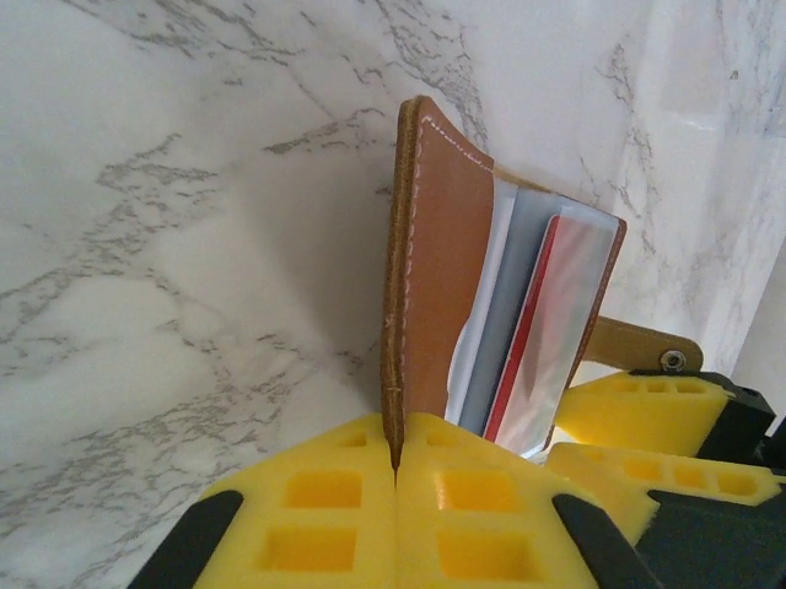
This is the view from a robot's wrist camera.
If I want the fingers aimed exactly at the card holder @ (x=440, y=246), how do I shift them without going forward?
0.009 metres right, 0.030 metres up
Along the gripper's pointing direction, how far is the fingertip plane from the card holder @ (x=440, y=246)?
0.028 metres
